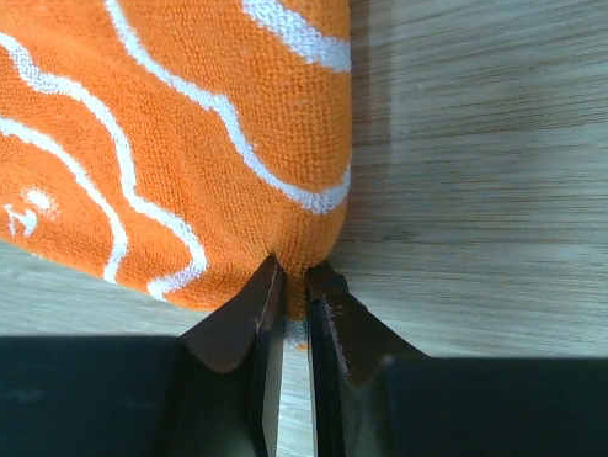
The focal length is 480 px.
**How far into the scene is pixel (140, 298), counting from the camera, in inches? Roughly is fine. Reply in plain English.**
The range from the camera to pixel (140, 298) is 8 in.

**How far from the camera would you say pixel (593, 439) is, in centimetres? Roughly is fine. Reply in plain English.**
Seen from the camera, pixel (593, 439) lies at a depth of 3 cm.

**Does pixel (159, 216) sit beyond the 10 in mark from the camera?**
no

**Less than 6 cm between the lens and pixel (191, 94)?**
no

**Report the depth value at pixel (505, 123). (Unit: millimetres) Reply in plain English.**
From where the picture was taken, pixel (505, 123) is about 104 mm away.

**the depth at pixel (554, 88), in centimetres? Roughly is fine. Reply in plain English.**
The depth of pixel (554, 88) is 10 cm.

